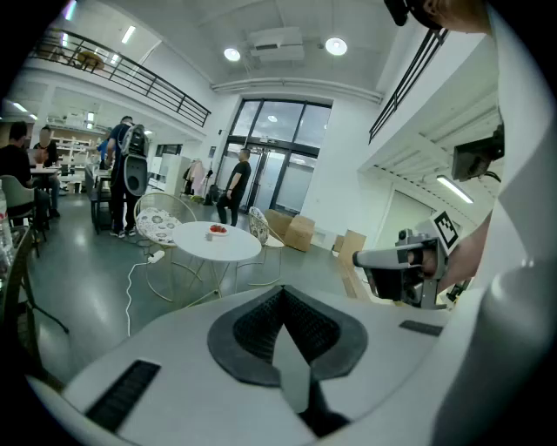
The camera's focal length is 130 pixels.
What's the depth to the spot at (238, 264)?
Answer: 5.4 ft
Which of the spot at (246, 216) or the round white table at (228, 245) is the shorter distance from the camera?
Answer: the round white table at (228, 245)
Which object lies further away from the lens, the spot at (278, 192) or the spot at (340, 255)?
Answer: the spot at (278, 192)
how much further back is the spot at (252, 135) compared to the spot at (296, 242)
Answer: 4.3 ft
